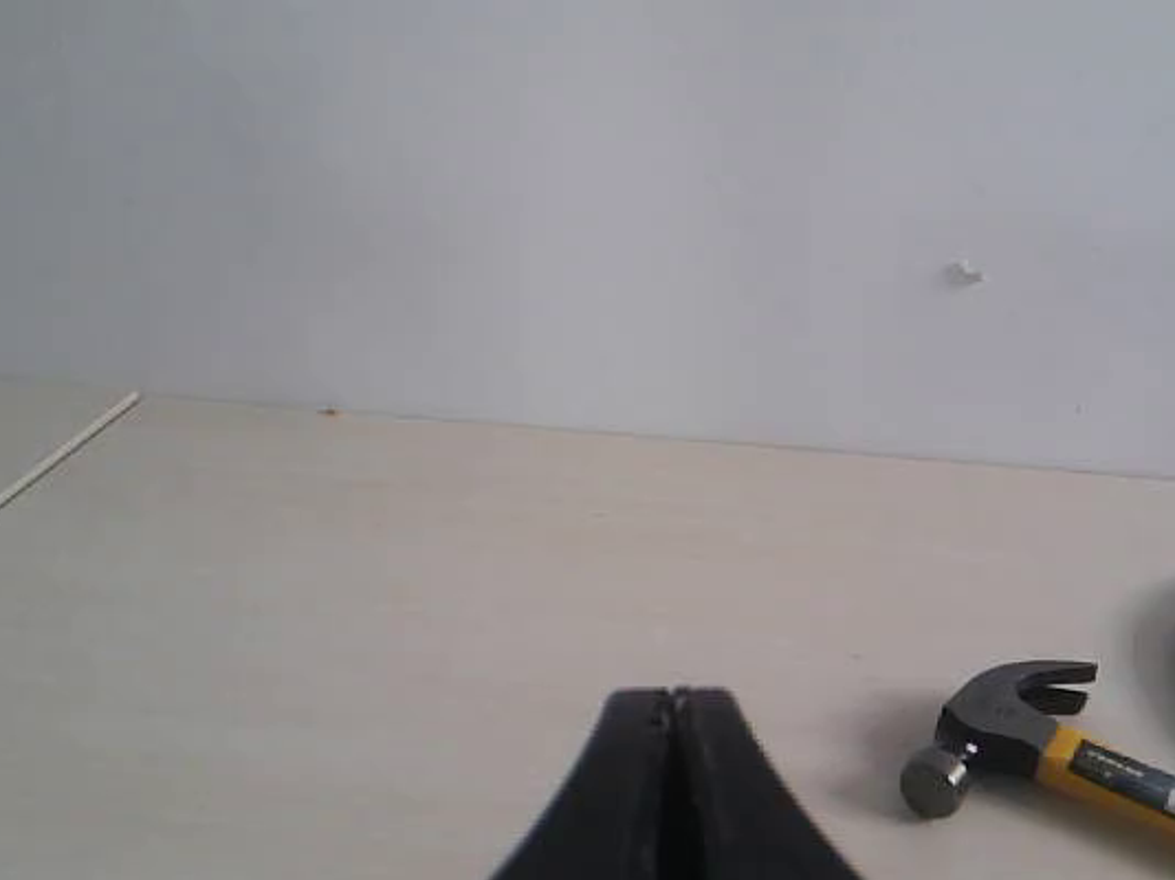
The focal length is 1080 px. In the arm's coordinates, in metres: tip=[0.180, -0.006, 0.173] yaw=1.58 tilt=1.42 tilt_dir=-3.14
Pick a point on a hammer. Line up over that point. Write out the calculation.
Hammer: at (1110, 771)
Where the gripper would land: below the image
Offset right in the image ≈ 0.180 m
Offset up in the image ≈ 0.215 m
Image right, in the arm's axes = (cos(yaw), sin(yaw)) = (cos(1.58), sin(1.58)) = (-0.009, 1.000)
Image up, in the arm's axes = (-sin(yaw), cos(yaw)) = (-1.000, -0.009)
Move = offset right * image right + offset up * image up = 0.180 * (-0.009, 1.000) + 0.215 * (-1.000, -0.009) = (-0.217, 0.178) m
Target = tip + move = (0.180, -0.006) + (-0.217, 0.178) = (-0.037, 0.172) m
Length of the move = sqrt((-0.217)^2 + 0.178^2) = 0.281 m
Lined up before moving (within 0.02 m)? 0.281 >= 0.02, so no
